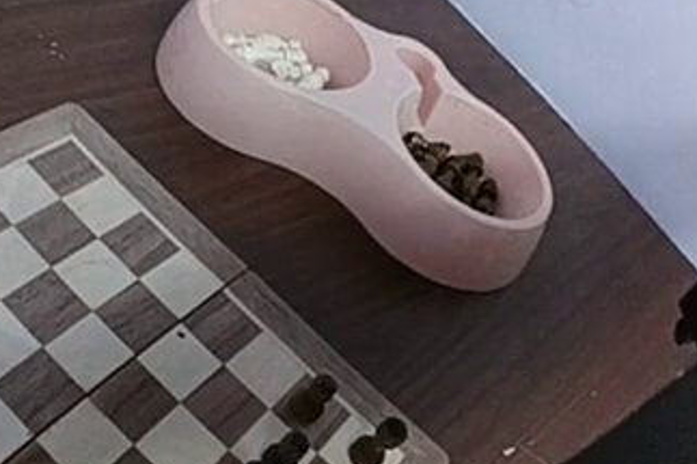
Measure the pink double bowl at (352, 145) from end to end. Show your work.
True span ≈ 28.7 cm
Edges: (186, 4), (540, 238)
Span in pixels = √((540 - 186)² + (238 - 4)²) = 424 px
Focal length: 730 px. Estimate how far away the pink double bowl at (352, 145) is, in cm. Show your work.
Depth = focal length × true span / span in pixels = 730 × 28.7 / 424 = 49.4 cm
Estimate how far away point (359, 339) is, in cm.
41.2
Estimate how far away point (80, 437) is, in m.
0.265
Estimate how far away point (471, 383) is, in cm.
43.9
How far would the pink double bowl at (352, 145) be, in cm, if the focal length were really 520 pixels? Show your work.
Depth = focal length × true span / span in pixels = 520 × 28.7 / 424 = 35.2 cm
